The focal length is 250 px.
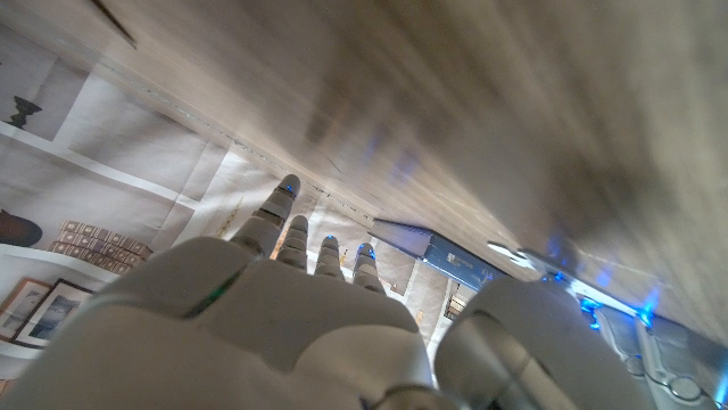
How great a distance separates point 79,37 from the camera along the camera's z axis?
17.5 centimetres

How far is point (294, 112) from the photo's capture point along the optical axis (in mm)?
104

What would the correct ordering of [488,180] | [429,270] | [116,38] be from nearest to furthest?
[488,180] < [116,38] < [429,270]

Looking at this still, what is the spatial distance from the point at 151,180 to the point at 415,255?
0.530m

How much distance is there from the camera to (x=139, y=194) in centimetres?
47.4

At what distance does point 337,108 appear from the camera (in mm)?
80

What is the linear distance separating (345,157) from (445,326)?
84.3 centimetres

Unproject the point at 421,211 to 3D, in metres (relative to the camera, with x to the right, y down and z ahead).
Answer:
(0.033, -0.001, 0.157)

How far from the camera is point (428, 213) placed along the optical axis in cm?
15.5

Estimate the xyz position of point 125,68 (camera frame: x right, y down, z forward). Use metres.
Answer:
(-0.197, -0.108, 0.206)

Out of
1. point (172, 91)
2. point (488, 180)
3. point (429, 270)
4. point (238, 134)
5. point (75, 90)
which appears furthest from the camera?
point (429, 270)

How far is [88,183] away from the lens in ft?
1.448

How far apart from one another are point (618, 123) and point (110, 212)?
65.9 centimetres

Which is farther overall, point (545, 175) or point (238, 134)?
point (238, 134)

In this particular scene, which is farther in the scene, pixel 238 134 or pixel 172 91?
pixel 238 134

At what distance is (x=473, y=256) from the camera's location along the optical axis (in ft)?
0.688

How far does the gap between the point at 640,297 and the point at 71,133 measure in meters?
0.709

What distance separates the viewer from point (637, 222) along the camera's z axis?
2.29 inches

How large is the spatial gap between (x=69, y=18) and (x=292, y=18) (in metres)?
0.178

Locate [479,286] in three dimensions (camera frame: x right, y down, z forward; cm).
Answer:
(9.2, 5.6, 21.1)

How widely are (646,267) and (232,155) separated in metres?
0.600

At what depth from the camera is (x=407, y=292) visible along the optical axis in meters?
0.760

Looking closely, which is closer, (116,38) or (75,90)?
(116,38)
